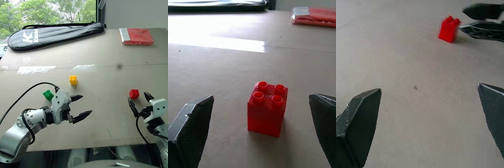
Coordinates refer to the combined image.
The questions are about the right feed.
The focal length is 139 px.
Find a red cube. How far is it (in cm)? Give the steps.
Location: (448, 30)
Endpoints: (445, 40), (453, 17)
Apparent size = sqrt((453 - 445)**2 + (40 - 17)**2) = 24 px
True size ~ 4.7 cm
Distance = focal length * true size / apparent size = 139 * 4.7 / 24 = 27.2 cm
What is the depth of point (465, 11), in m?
0.27
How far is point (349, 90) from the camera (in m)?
0.19
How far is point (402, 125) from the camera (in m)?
0.16
